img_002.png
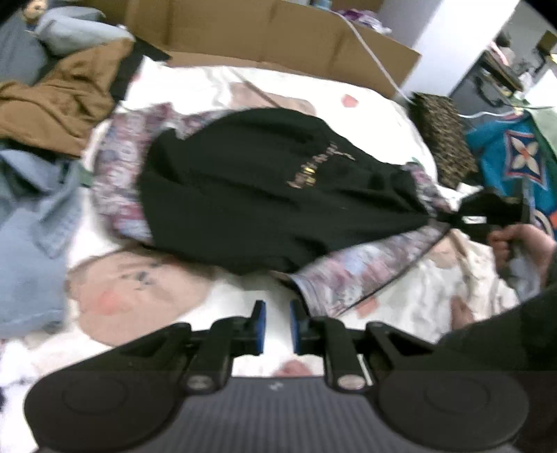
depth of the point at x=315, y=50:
23.2 inches
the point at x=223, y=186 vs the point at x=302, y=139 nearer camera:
the point at x=223, y=186
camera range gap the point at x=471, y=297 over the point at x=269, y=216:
2.8 inches
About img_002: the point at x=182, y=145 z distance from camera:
13.9 inches
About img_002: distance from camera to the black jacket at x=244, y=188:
14.2 inches
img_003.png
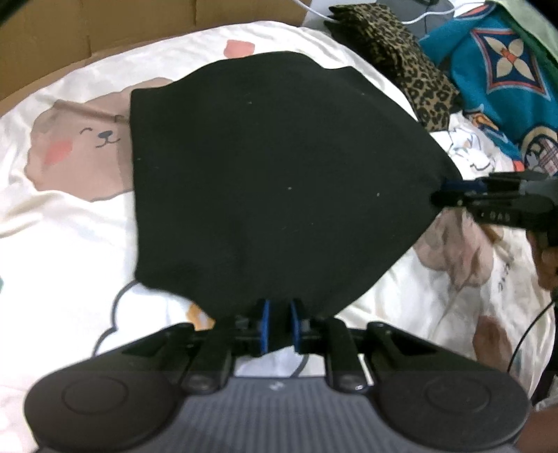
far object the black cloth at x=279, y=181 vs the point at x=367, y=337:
the black cloth at x=279, y=181
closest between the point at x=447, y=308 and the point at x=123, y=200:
the point at x=123, y=200
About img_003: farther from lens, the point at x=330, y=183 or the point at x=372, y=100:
the point at x=372, y=100
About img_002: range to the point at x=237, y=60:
24.4 inches
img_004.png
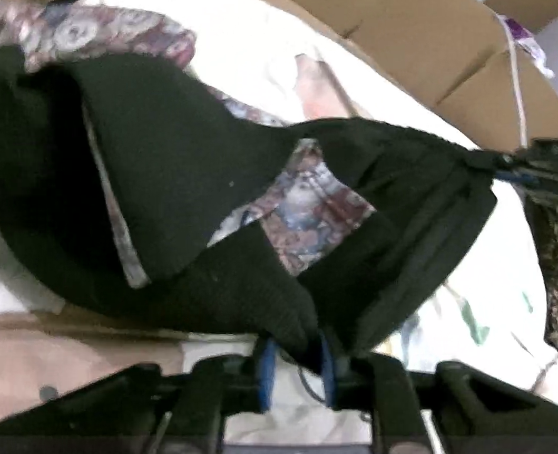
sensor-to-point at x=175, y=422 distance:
2.6 inches
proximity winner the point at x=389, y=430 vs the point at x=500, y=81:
the point at x=389, y=430
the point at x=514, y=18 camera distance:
28.5 inches
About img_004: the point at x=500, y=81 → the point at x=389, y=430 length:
26.7 inches
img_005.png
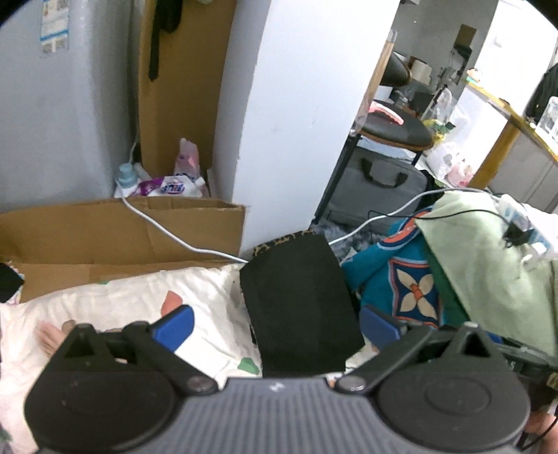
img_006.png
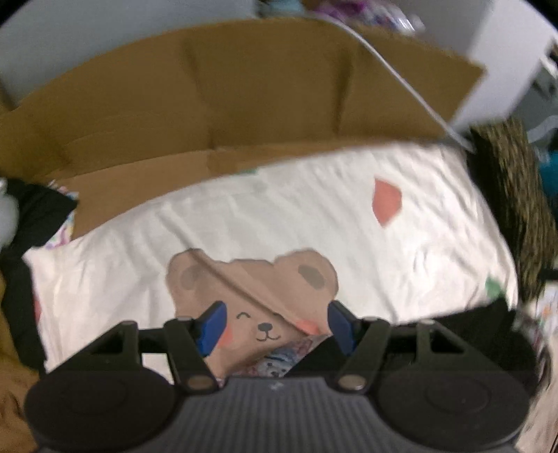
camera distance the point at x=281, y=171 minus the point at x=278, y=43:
4.2 inches
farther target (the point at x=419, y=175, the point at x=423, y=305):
the point at x=419, y=175
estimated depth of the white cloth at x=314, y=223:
13.7 inches
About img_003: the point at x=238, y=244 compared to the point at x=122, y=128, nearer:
the point at x=238, y=244
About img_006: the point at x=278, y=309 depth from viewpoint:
12.0 inches
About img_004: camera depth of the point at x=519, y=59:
20.6 inches
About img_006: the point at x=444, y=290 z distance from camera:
12.2 inches
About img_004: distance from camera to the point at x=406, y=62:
23.8 inches
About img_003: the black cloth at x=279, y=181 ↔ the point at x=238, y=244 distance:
2.3 inches
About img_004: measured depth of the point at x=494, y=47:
20.9 inches
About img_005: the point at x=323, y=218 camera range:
36.4 inches
